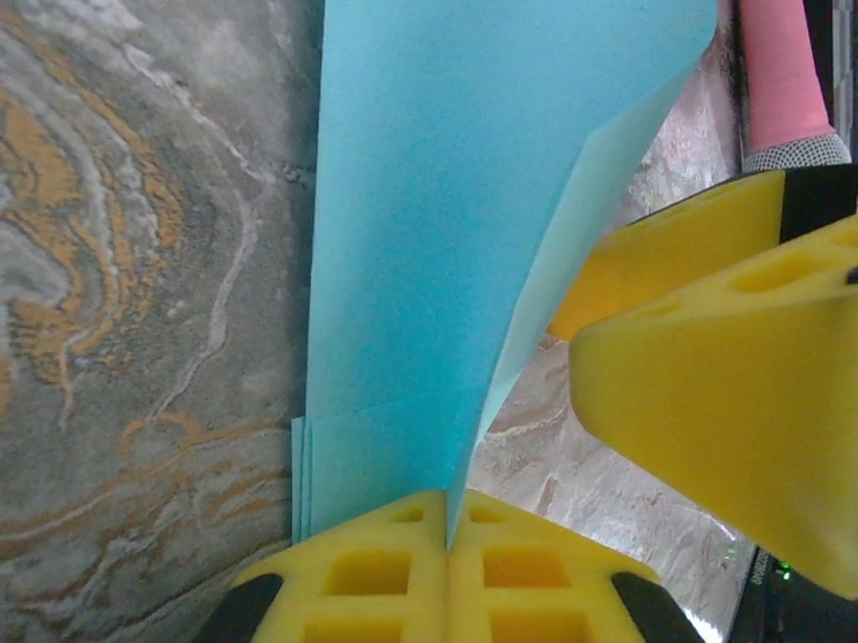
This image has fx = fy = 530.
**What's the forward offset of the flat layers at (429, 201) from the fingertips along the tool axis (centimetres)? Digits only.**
2.8

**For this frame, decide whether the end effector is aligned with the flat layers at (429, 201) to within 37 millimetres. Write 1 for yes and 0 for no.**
0

